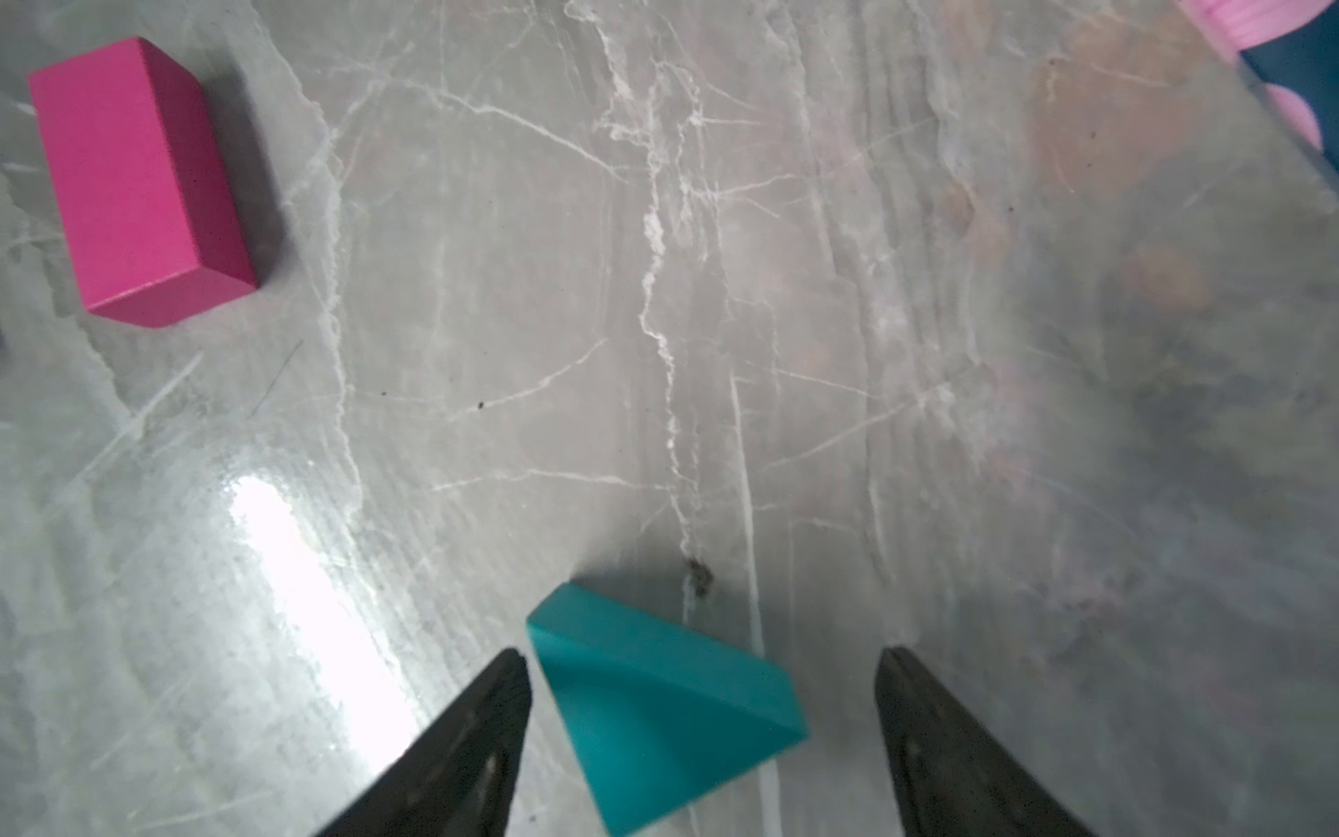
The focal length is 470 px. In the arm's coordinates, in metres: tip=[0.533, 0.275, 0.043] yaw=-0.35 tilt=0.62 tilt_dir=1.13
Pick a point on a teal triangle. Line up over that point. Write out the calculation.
Teal triangle: pixel (653, 695)
Going straight down, the gripper lands at: (702, 683)
Error right in the picture ≈ -0.009 m
Error up in the picture ≈ -0.001 m
Picture right, in the arm's axes = (cos(yaw), sin(yaw)) = (cos(-0.35), sin(-0.35)) = (0.939, -0.343)
Picture up, in the arm's axes = (-sin(yaw), cos(yaw)) = (0.343, 0.939)
Move = error right * picture right + error up * picture up = -0.009 * (0.939, -0.343) + (-0.001) * (0.343, 0.939) = (-0.009, 0.002) m
Target = tip + move = (0.533, 0.275) + (-0.009, 0.002) = (0.524, 0.277) m
Distance to move = sqrt((-0.009)^2 + 0.002^2) = 0.009 m
Lined up already (within 0.02 m)? 0.009 < 0.02, so yes
